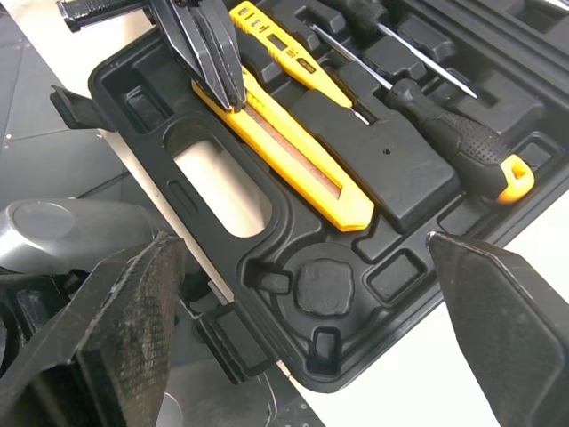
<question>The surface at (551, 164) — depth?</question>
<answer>16.9 centimetres</answer>
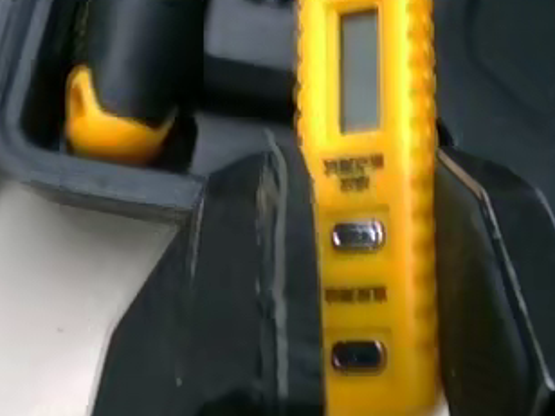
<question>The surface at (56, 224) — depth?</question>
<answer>16.9 centimetres</answer>
